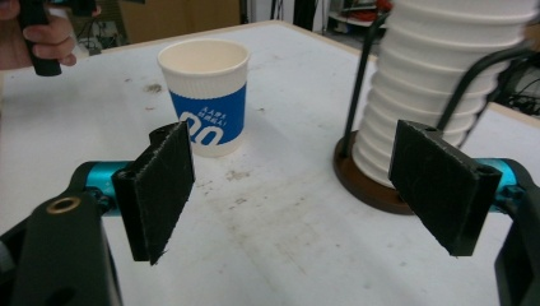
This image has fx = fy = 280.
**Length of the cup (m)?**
0.109 m.

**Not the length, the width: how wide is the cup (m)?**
It measures about 0.060 m.

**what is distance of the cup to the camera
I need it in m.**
Roughly 0.263 m.

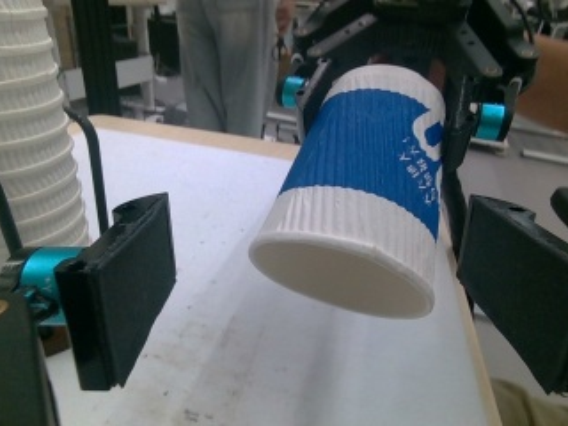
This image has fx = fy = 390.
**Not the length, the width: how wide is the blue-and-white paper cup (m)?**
It measures about 0.056 m.

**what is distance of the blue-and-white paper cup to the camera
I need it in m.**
Roughly 0.114 m.

